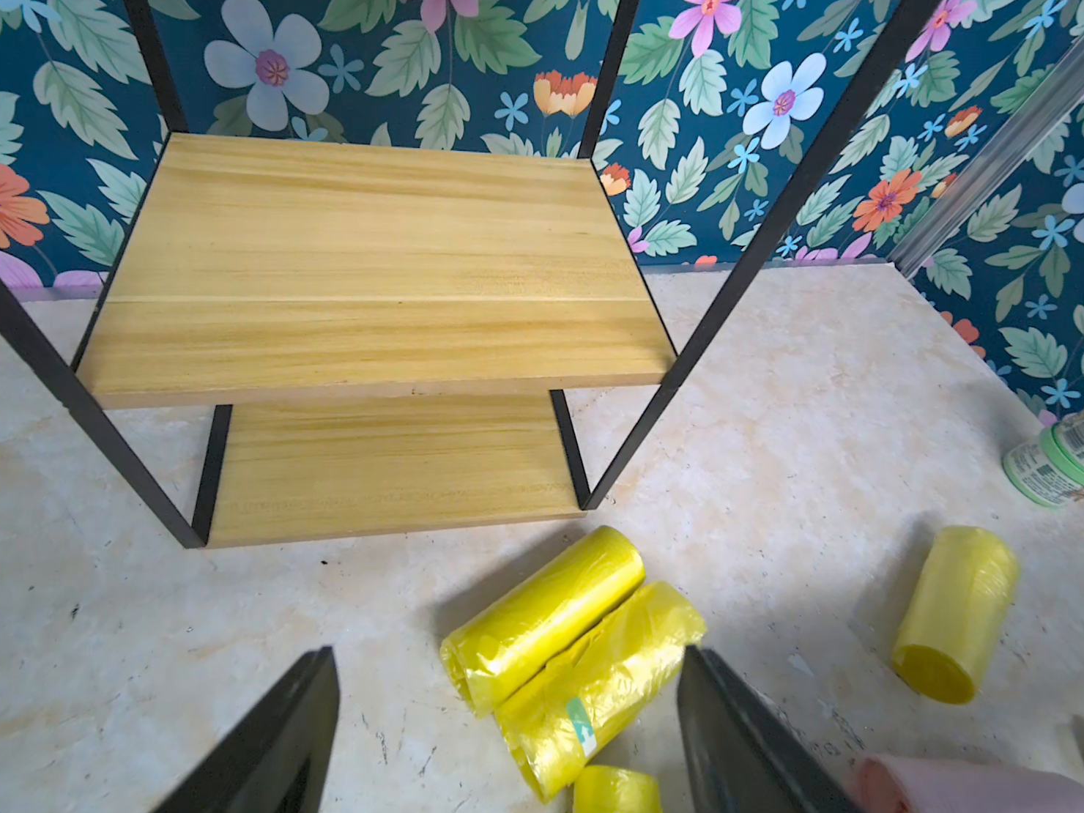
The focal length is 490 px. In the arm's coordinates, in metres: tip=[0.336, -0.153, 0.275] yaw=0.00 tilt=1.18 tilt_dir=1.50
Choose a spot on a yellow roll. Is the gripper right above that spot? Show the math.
Yellow roll: at (948, 635)
Where the gripper would land: (444, 785)
Error right in the image ≈ 0.358 m
Error up in the image ≈ 0.083 m
Image right, in the arm's axes = (cos(yaw), sin(yaw)) = (cos(0.00), sin(0.00)) = (1.000, 0.000)
Image up, in the arm's axes = (-sin(yaw), cos(yaw)) = (0.000, 1.000)
Move = error right × image right + error up × image up = 0.358 × (1.000, 0.000) + 0.083 × (0.000, 1.000) = (0.358, 0.083) m
New position = tip + move = (0.336, -0.153) + (0.358, 0.083) = (0.694, -0.070) m
Distance to move = √(0.358² + 0.083²) = 0.367 m
Lined up (within 0.02 m)? 0.367 ≥ 0.02, so no
